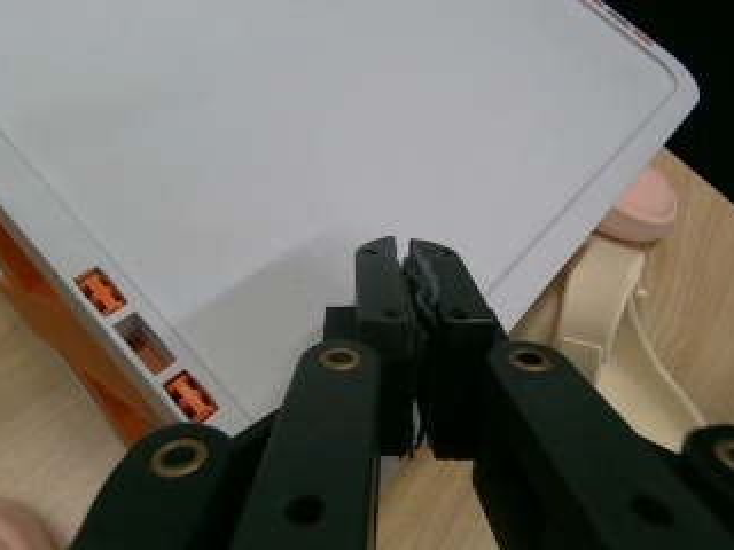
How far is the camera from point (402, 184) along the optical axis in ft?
0.44

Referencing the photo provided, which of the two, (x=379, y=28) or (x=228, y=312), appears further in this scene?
(x=379, y=28)

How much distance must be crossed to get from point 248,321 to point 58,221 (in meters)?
0.04

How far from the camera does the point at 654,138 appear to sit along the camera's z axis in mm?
180

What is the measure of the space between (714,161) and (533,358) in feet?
2.08

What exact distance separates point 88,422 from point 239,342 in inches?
7.11

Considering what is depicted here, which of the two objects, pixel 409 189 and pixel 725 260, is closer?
pixel 409 189

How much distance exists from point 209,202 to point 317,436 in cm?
7.1

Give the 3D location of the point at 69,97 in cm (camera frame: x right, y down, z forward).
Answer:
(-6.9, -4.1, 11.2)

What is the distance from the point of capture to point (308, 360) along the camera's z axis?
0.07m

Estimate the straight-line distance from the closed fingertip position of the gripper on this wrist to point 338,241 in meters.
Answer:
0.02

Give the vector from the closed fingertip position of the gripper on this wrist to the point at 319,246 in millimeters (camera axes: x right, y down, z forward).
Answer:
(-18, -9, 3)

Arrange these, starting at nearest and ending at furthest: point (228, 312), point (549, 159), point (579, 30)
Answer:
point (228, 312)
point (549, 159)
point (579, 30)

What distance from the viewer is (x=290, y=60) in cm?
14.2

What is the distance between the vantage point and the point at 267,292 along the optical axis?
0.10 meters

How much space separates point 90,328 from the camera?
0.305ft

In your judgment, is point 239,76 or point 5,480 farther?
point 5,480

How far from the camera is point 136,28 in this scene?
0.13 meters

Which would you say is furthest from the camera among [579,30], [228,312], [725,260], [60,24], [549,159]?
[725,260]

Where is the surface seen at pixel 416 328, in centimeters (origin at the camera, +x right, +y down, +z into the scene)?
(0.8, 0.9, 8.2)

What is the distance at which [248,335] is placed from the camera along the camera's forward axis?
9.9cm

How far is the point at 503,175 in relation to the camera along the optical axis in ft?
0.48

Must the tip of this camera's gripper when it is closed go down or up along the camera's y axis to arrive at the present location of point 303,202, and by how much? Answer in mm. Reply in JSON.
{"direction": "up", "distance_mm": 19}

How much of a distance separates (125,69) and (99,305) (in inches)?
2.56

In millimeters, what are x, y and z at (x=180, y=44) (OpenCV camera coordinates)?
(-50, -62, 132)

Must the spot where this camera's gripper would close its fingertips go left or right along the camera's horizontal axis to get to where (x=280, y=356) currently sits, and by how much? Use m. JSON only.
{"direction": "left", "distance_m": 0.024}

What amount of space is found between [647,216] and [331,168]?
35.9cm
